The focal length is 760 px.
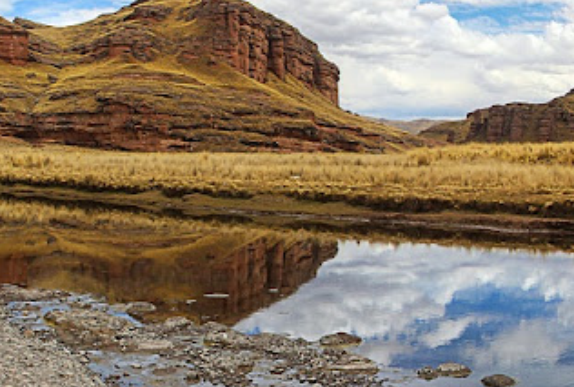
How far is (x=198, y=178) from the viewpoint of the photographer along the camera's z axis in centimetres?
5021

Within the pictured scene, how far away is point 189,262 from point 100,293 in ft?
17.1

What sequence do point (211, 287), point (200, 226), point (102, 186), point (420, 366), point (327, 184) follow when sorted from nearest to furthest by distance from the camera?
point (420, 366) → point (211, 287) → point (200, 226) → point (327, 184) → point (102, 186)

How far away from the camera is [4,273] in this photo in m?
24.8

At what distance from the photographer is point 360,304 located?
20542 millimetres

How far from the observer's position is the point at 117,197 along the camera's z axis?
1950 inches

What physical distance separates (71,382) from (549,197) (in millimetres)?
27404

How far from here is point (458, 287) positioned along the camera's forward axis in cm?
2265

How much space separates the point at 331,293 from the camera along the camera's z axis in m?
21.9

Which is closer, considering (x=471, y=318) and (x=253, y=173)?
(x=471, y=318)

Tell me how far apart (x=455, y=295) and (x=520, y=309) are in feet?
7.14

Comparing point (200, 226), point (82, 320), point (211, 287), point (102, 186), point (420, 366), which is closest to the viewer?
point (420, 366)

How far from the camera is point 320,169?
51.5 meters

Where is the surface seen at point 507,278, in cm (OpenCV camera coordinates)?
(695, 267, 2399)

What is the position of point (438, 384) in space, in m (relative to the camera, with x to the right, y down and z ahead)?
(2.74, 3.42, 13.94)

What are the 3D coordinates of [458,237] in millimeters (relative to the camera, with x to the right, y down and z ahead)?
(7470, 1877, 33045)

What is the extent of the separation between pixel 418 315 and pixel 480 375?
4923mm

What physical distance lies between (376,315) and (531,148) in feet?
129

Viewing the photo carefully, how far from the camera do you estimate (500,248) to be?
30.2 meters

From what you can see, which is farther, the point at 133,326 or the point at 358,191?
the point at 358,191

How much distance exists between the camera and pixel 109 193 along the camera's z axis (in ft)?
167

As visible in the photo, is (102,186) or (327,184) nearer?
(327,184)

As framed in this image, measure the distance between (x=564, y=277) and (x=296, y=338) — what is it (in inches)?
446
